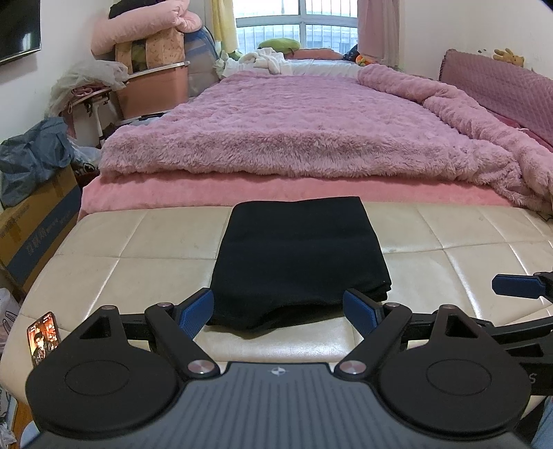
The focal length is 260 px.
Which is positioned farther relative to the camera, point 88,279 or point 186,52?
point 186,52

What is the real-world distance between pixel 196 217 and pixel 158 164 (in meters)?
0.177

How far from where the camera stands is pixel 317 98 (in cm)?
107.6

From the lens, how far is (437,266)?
367 millimetres

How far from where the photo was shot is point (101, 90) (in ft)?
3.510

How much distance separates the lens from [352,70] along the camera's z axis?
188.1 cm

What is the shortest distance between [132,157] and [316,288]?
1.720 ft

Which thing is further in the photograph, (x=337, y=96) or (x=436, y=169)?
(x=337, y=96)

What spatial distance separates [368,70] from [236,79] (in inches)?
39.28

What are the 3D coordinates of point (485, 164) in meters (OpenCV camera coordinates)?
(0.575, -0.181, 0.523)

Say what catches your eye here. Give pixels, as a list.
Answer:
- window [297, 24]

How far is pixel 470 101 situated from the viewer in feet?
3.036

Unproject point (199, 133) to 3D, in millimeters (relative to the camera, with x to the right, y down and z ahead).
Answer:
(-182, -225, 550)

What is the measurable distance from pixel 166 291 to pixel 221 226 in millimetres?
167

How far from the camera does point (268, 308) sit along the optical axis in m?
0.290

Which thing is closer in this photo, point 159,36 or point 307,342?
point 307,342

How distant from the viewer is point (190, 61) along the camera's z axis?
1.758m

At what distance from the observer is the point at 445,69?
171.3 cm
